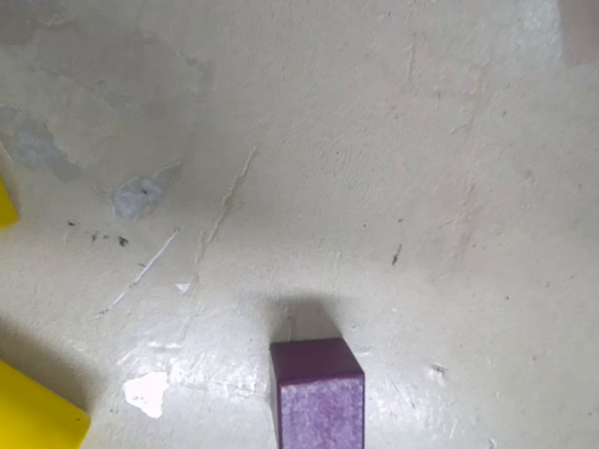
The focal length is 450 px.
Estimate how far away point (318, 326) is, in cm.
17.4
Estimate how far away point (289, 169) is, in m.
0.160
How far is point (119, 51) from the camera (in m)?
0.147
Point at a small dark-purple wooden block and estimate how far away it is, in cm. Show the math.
Pixel: (317, 368)
Opposite edges: (277, 403), (364, 396)
Size in the image = √((364 − 277)² + (403 − 396)²) = 87 px
Actual size ≈ 2.9 cm
Distance from the camera = focal length × actual size ÷ size in the image = 450 × 2.9 ÷ 87 = 15.0 cm
